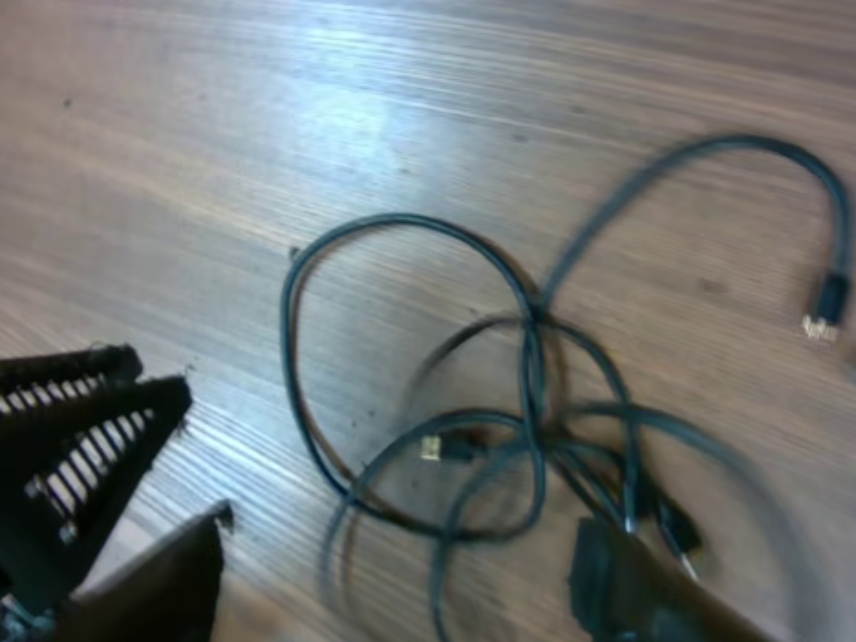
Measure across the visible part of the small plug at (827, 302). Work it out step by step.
Real span ≈ 3.0 cm
Opposite edges: (816, 339), (837, 272)
Apparent span = √((837 - 816)² + (339 - 272)²) = 70 px
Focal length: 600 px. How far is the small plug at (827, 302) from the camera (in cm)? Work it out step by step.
Depth = focal length · real span / apparent span = 600 · 3.0 / 70 = 25.7 cm
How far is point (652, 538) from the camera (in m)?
0.304
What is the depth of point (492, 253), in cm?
31.3
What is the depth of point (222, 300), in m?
0.390
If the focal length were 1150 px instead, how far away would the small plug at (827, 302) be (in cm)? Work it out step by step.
Depth = focal length · real span / apparent span = 1150 · 3.0 / 70 = 49.3 cm
